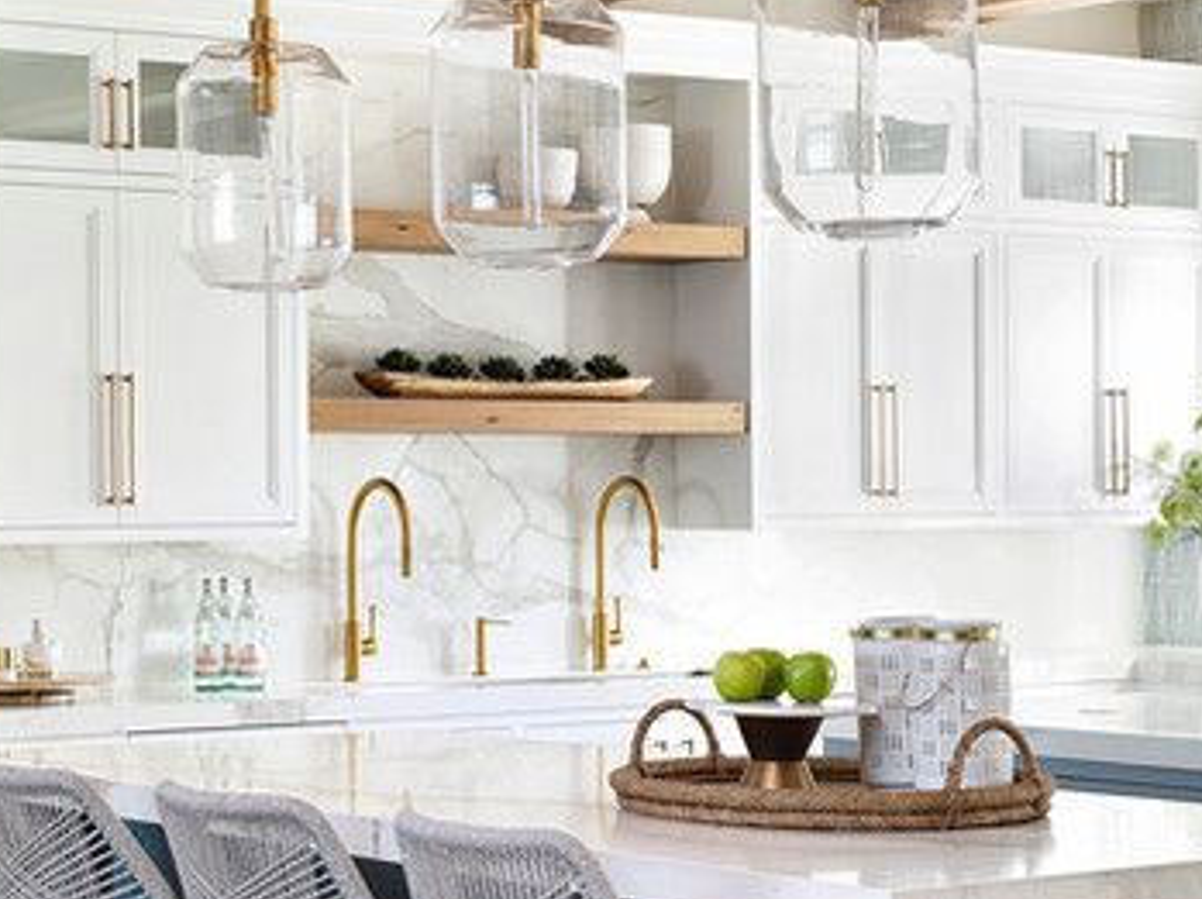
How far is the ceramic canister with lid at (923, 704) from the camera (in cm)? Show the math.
Edges: (926, 616), (926, 791)
Physical size ~ 24.1 cm
Size in pixels = 791 - 616 = 175 px
Focal length ~ 3330 px
Depth = focal length * physical size / size in pixels = 3330 * 24.1 / 175 = 458.6 cm
